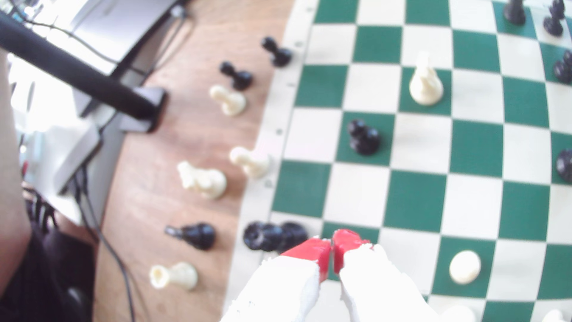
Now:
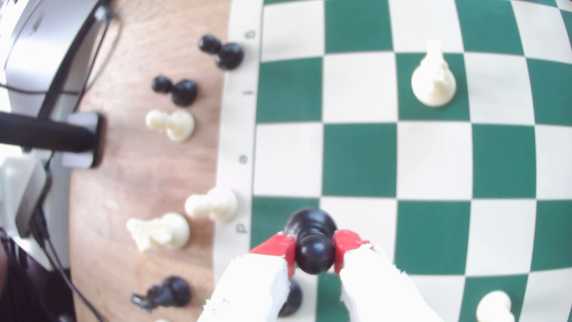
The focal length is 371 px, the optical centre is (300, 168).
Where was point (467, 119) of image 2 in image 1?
[449, 115]
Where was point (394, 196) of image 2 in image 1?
[388, 166]
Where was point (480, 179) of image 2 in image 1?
[456, 159]
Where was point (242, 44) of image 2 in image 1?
[292, 50]
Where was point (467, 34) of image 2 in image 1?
[457, 56]
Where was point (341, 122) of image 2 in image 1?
[355, 111]
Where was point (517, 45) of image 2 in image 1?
[496, 66]
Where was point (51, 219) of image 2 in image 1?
[94, 176]
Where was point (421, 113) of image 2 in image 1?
[415, 108]
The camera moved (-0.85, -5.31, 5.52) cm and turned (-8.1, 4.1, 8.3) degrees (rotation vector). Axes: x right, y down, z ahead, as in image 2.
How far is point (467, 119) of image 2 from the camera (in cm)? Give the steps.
Same point in image 1: (449, 115)
Lens distortion: too large to triangulate
Estimated depth ≈ 16.1 cm
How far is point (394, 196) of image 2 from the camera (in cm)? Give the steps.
Same point in image 1: (388, 166)
Lens distortion: small
Corrected for the turn = (388, 166) rotated by (8.1, -4.1, -8.3) degrees = (356, 103)
Shift in y = 103 - 196 = -93 px
Pixels from centre = 103 - 168 = -65 px
Depth = (focal length · move down - pixels from centre · move ahead) / shift = (371 · (-5.31) - (-65) · 5.52) / (-93) = (-1970.01 - (-358.8)) / (-93) = -1611.21 / (-93) = 17.3 cm
